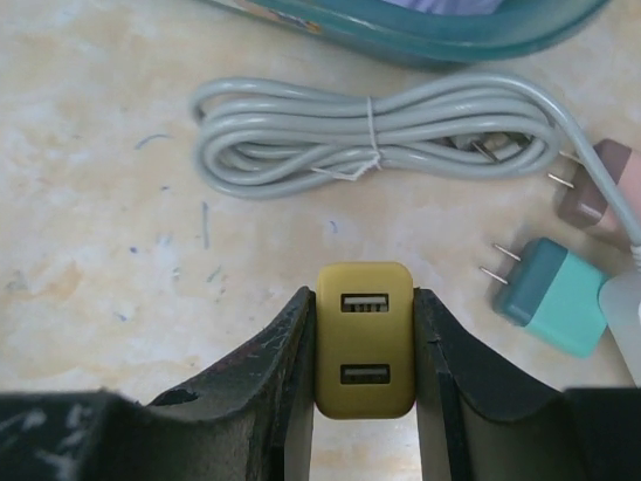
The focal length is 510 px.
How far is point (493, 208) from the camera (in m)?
0.260
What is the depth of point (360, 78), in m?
0.270
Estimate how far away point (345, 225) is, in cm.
25.9
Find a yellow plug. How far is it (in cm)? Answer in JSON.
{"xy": [365, 351], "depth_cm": 12.7}
